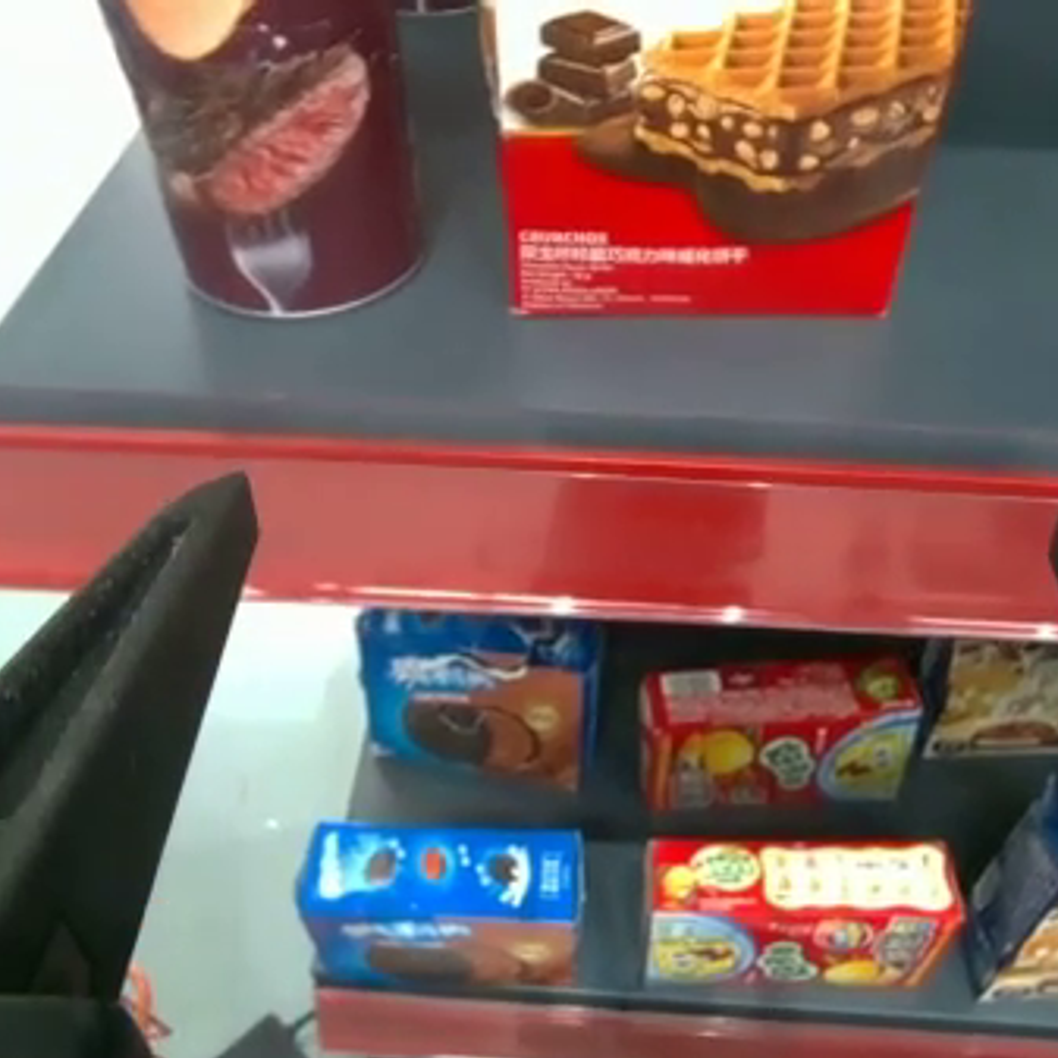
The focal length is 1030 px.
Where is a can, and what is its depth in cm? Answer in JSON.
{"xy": [268, 76], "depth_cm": 21.5}
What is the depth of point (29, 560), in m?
0.249
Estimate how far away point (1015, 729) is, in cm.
61.2
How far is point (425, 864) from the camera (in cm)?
50.2
